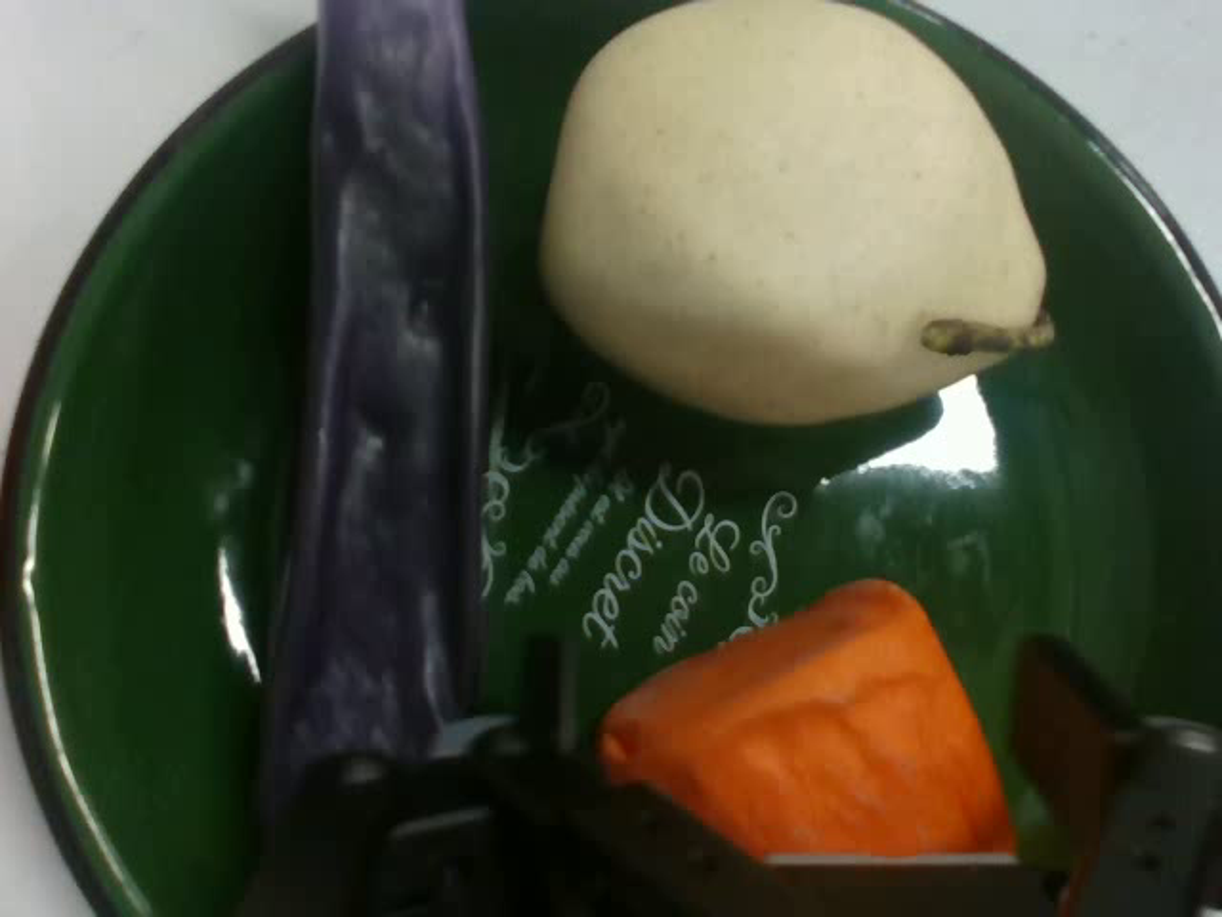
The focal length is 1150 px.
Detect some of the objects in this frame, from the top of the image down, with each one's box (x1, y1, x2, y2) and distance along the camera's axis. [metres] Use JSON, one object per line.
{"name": "green plate", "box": [0, 0, 1222, 917], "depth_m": 0.228}
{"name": "purple eggplant", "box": [260, 0, 487, 820], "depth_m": 0.181}
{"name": "pale yellow pear", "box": [540, 0, 1050, 424], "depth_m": 0.180}
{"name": "orange carrot piece", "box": [600, 581, 1016, 858], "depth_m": 0.164}

